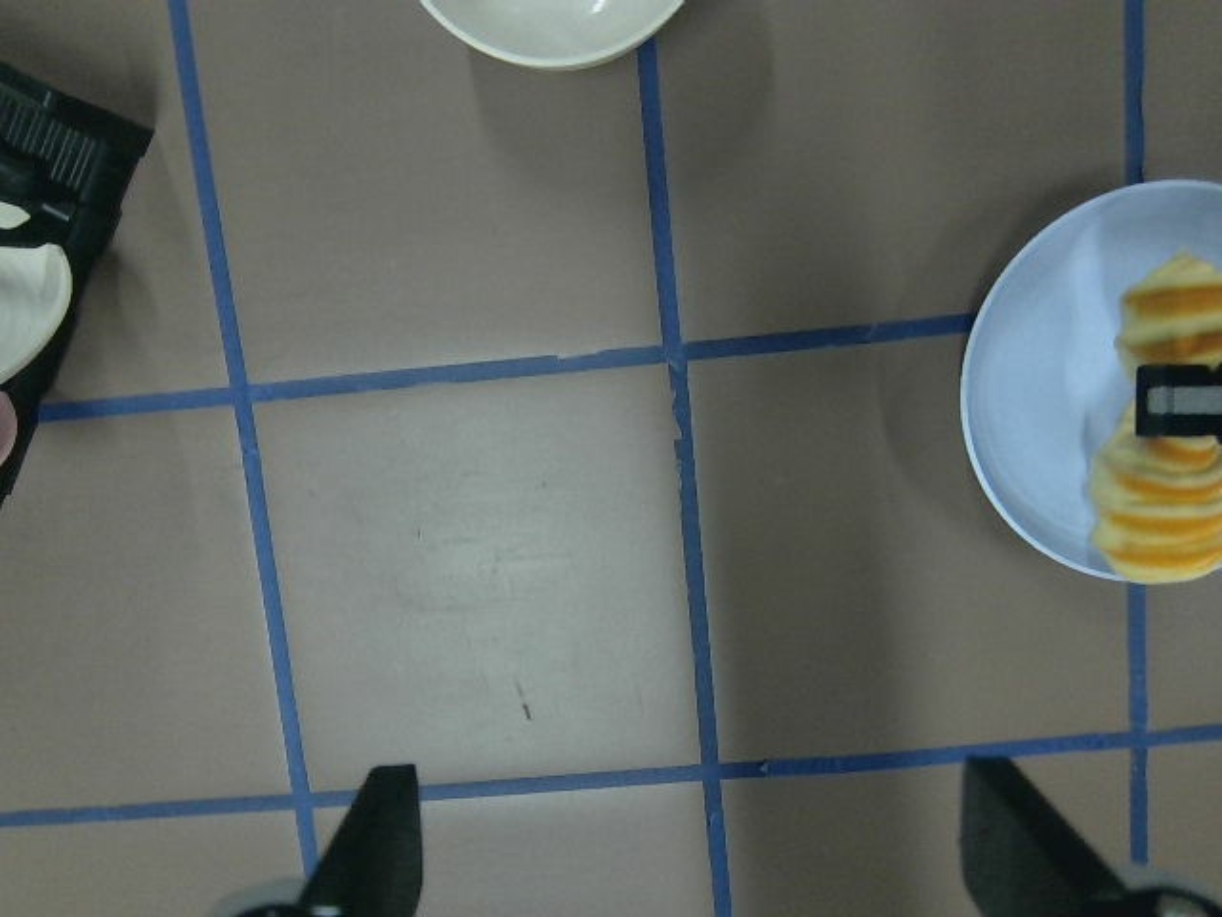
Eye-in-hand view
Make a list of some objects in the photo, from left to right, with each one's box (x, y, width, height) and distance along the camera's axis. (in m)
- black dish rack: [0, 63, 153, 439]; 0.444 m
- white cup: [0, 204, 73, 178]; 0.443 m
- white plate: [960, 180, 262, 399]; 0.466 m
- yellow bread slice: [1117, 252, 105, 121]; 0.384 m

